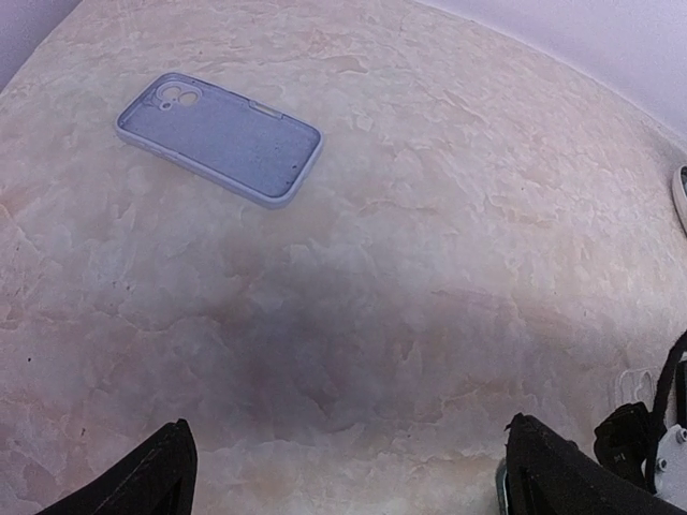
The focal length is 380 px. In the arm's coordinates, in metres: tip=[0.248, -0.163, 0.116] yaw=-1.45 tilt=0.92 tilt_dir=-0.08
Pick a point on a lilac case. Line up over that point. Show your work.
Lilac case: pixel (232, 140)
Spot straight below the gripper: (298, 434)
Offset right in the picture: about -0.056 m
Offset up in the picture: about 0.193 m
Picture right, in the arm's axes = (cos(yaw), sin(yaw)) = (cos(-1.45), sin(-1.45)) = (0.121, -0.993)
Picture up, in the arm's axes = (-sin(yaw), cos(yaw)) = (0.993, 0.121)
Move = offset right * picture right + offset up * picture up = -0.056 * (0.121, -0.993) + 0.193 * (0.993, 0.121) = (0.185, 0.079) m
Target = tip + move = (0.248, -0.163) + (0.185, 0.079) = (0.433, -0.084) m
Distance to move = sqrt(0.185^2 + 0.079^2) = 0.201 m
Lined up before moving (within 0.02 m)? 0.201 >= 0.02, so no
